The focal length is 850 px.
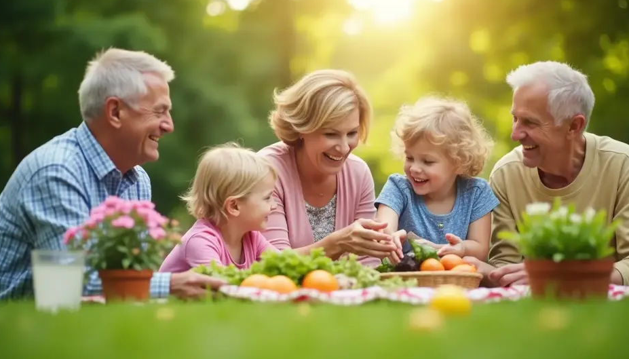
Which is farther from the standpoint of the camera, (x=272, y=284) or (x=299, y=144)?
(x=299, y=144)

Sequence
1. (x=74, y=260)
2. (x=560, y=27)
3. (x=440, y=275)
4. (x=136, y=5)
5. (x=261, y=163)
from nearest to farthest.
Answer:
1. (x=74, y=260)
2. (x=440, y=275)
3. (x=261, y=163)
4. (x=560, y=27)
5. (x=136, y=5)

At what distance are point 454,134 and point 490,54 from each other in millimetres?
7393

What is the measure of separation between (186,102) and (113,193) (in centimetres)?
1471

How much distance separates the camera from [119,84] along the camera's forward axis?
15.8 feet

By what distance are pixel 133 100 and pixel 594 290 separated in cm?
266

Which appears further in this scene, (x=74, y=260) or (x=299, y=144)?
(x=299, y=144)

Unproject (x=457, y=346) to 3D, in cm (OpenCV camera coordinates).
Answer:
(45, 53, 270)

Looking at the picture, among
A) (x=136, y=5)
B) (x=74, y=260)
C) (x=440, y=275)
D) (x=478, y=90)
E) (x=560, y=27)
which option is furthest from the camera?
(x=136, y=5)

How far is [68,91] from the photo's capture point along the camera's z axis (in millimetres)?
17829

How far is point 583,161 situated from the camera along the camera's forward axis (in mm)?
5880

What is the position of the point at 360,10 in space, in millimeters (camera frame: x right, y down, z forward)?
(1134, -4152, 20972)

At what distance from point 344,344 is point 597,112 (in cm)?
1159

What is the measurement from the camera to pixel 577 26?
37.4 ft

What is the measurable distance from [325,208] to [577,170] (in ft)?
5.90

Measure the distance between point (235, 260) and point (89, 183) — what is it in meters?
1.21

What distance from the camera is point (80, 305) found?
380 cm

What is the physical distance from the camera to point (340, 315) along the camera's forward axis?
3364mm

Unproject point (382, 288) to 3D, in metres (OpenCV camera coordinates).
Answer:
(0.33, 0.52, 4.10)

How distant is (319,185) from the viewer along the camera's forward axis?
6.25 m

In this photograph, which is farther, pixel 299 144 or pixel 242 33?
pixel 242 33

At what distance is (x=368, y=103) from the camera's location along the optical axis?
20.0ft

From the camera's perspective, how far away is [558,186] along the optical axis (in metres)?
5.95
